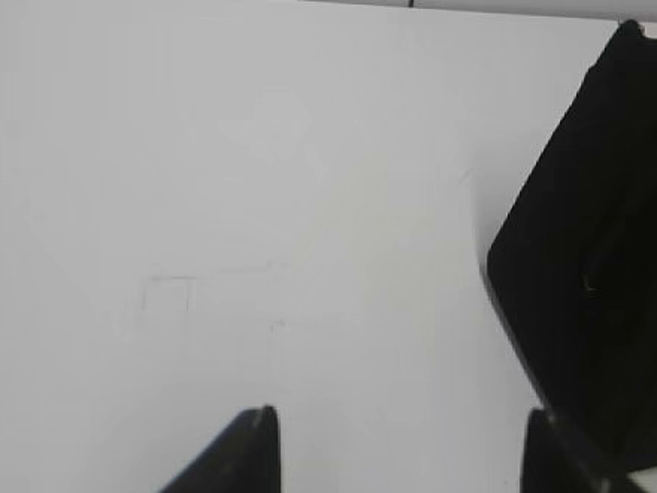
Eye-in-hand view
1. What's the z-distance of point 406,393 from the camera, in cm?
41.5 centimetres
2. Depth check: is point 445,439 in front of the black bag at 639,259 from the camera's point of view? (yes/no)
No
3. Let me know the depth of point 408,481. [cm]
37.8 centimetres
4. camera to point 490,402 distance pls
[cm]
41.0 centimetres
5. What's the distance to point 566,233 from the camera position, in cm?
38.3 centimetres
